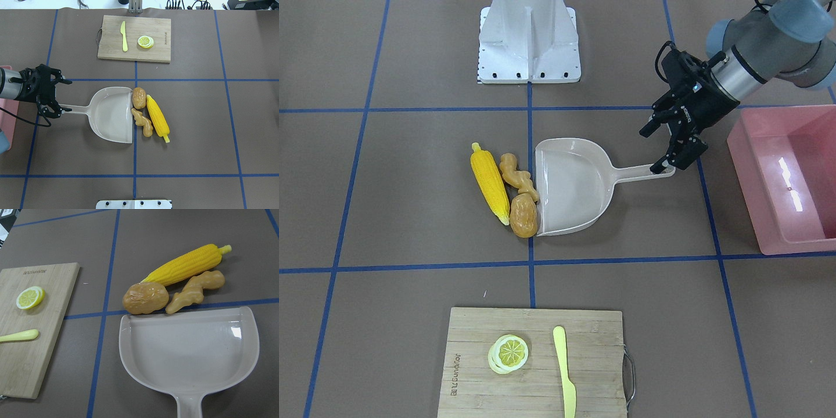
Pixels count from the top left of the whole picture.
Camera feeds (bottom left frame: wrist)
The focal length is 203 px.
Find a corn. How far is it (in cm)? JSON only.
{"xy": [187, 263], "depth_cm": 40.7}
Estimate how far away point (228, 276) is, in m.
0.425
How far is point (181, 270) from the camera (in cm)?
40.8
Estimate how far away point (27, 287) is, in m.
0.510
